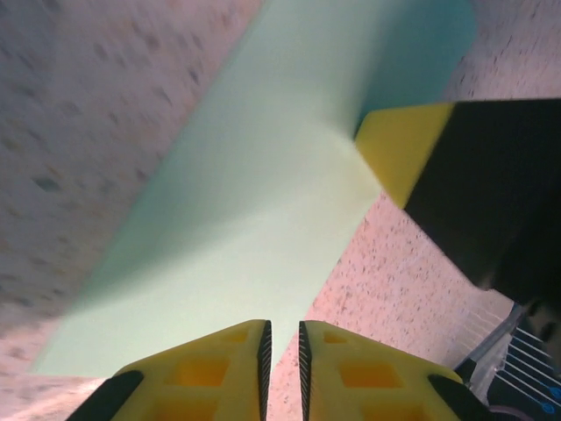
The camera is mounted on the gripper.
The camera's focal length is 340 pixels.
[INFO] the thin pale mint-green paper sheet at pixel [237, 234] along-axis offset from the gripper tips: 3.4cm
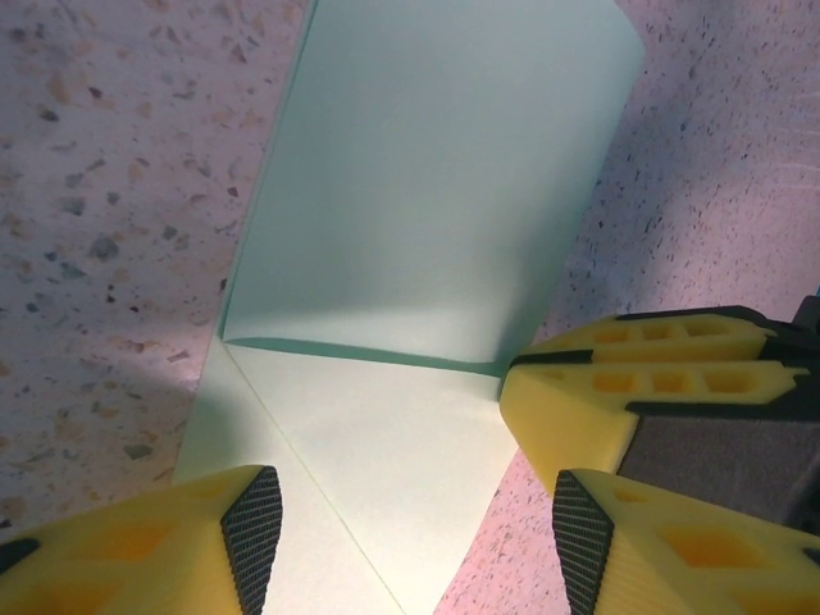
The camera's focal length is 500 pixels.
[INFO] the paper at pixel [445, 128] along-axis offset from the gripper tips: 4.4cm
